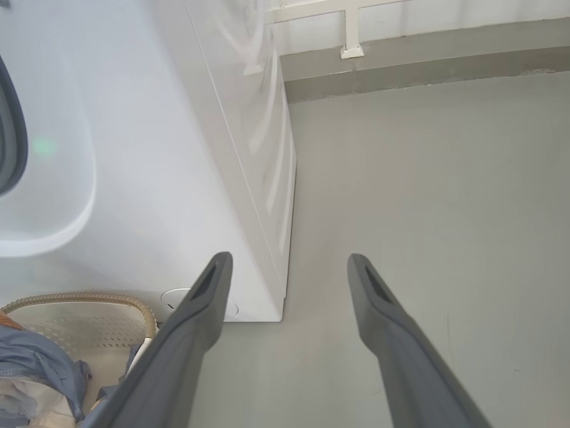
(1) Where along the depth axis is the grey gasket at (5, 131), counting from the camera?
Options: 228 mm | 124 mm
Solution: 228 mm
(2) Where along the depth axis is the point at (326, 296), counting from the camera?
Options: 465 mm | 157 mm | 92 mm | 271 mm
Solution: 465 mm
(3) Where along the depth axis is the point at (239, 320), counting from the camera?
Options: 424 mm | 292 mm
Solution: 424 mm
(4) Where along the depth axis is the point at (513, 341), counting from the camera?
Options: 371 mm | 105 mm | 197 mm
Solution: 371 mm
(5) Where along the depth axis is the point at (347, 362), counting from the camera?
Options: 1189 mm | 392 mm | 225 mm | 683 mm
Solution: 392 mm
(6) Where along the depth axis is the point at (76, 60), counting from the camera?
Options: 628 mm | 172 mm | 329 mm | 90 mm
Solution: 172 mm
